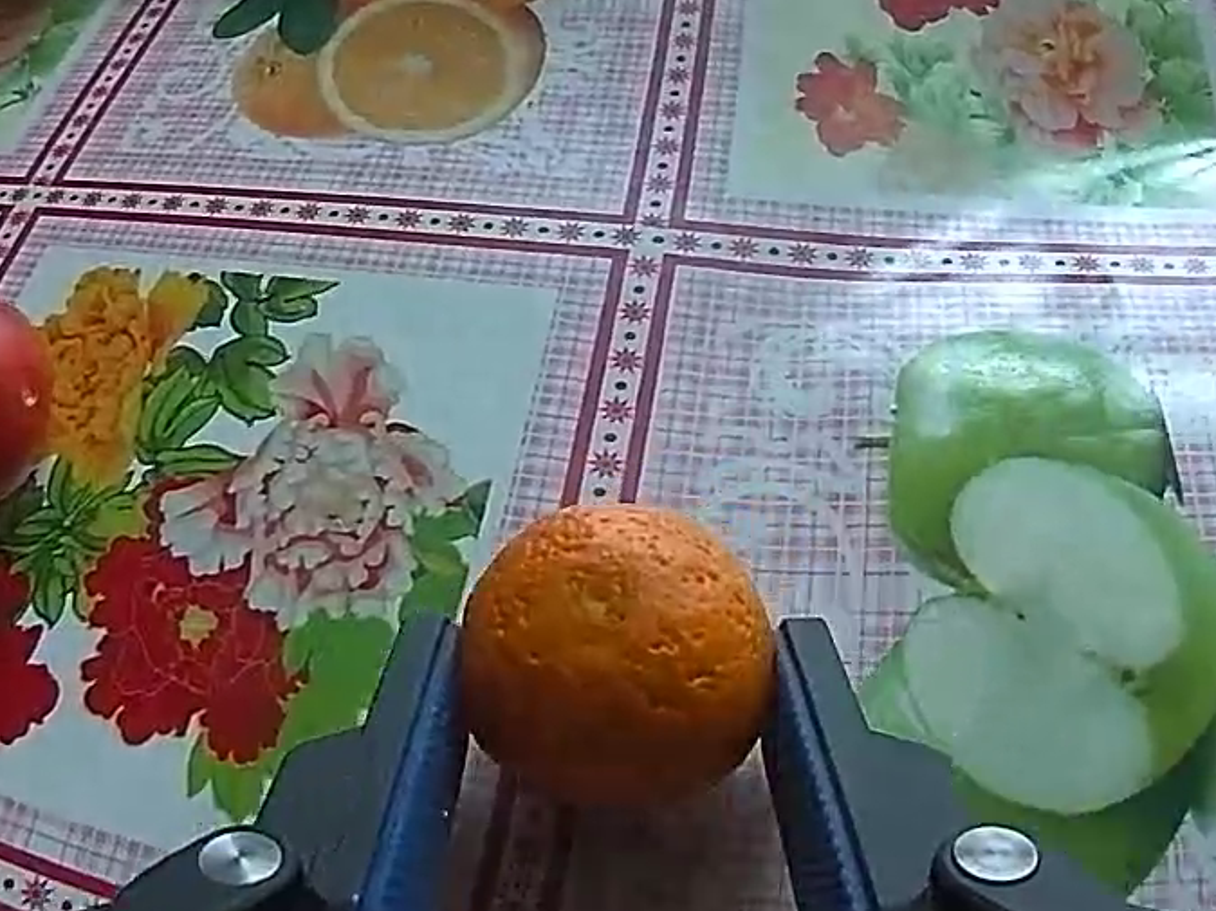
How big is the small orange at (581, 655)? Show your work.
Real size: about 3.1 cm
Opposite edges: (462, 655), (774, 655)
Size in pixels = 774 - 462 = 312 px
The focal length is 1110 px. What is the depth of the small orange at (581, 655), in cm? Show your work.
Distance from the camera = focal length * real size / size in pixels = 1110 * 3.1 / 312 = 11.0 cm
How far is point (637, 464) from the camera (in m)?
0.16
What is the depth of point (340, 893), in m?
0.07
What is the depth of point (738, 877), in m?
0.12
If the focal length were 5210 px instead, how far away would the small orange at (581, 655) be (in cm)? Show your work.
Distance from the camera = focal length * real size / size in pixels = 5210 * 3.1 / 312 = 51.8 cm
